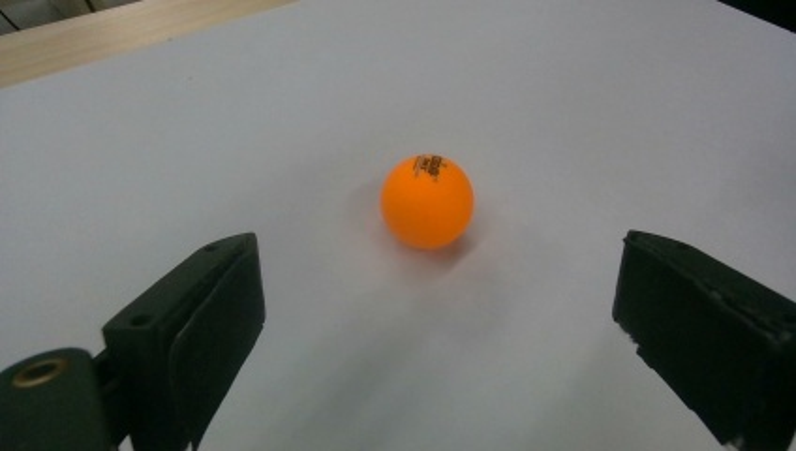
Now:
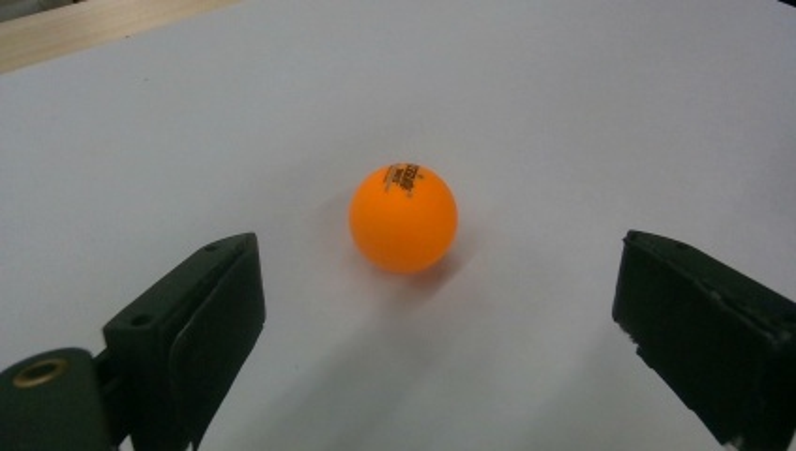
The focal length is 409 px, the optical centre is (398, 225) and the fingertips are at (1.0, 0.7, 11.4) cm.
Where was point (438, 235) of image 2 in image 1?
[457, 217]
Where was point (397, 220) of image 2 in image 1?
[424, 202]
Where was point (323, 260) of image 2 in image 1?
[352, 239]
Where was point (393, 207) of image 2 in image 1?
[421, 191]
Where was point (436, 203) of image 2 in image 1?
[456, 189]
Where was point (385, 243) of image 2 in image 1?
[412, 222]
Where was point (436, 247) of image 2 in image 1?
[455, 227]
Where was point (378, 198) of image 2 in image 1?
[408, 183]
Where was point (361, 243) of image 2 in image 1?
[390, 222]
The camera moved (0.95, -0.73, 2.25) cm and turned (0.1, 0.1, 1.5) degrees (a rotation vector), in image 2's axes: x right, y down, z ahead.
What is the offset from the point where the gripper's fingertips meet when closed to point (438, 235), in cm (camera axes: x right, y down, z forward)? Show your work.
In image 1: (457, 217)
Lens distortion: small
With the camera's turn undone = (457, 217) rotated by (-0.1, -0.1, -1.5) degrees = (456, 216)
Disparity in y = 216 − 235 = -19 px
Pixels from centre = 216 − 225 = -9 px
Depth = (focal length × move down − pixels from centre × move ahead) ÷ disparity = (409 × (-0.73) − (-9) × 2.25) ÷ (-19) = (-298.57 − (-20.25)) ÷ (-19) = -278.32 ÷ (-19) = 14.6 cm
Right of the camera = (x − centre x) × depth ÷ focal length = (438 − 398) × 14.6 ÷ 409 = 1.4 cm
Down from the camera = (y − centre y) × depth ÷ focal length = (235 − 225) × 14.6 ÷ 409 = 0.4 cm
From the fingertips = (right, down, depth) − fingertips = (1.4, 0.4, 14.6) − (1.0, 0.7, 11.4) = (0.4, -0.3, 3.2) cm
Would the fingertips close on that exact spot? no
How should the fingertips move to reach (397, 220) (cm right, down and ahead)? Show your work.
In image 1: (424, 202)
Lens distortion: small
With the camera's turn undone = (424, 202) rotated by (-0.1, -0.1, -1.5) degrees = (423, 202)
Disparity in x = 423 − 397 = 26 px
Pixels from centre = 423 − 398 = 25 px
Depth = (focal length × move right − pixels from centre × move ahead) ÷ disparity = (409 × 0.95 − 25 × 2.25) ÷ 26 = (388.55 − 56.25) ÷ 26 = 332.3 ÷ 26 = 12.8 cm
Right of the camera = (x − centre x) × depth ÷ focal length = (397 − 398) × 12.8 ÷ 409 = 0.0 cm
Down from the camera = (y − centre y) × depth ÷ focal length = (220 − 225) × 12.8 ÷ 409 = -0.2 cm
From the fingertips = (right, down, depth) − fingertips = (0.0, -0.2, 12.8) − (1.0, 0.7, 11.4) = (-1.0, -0.9, 1.4) cm
Would the fingertips close on that exact spot? no
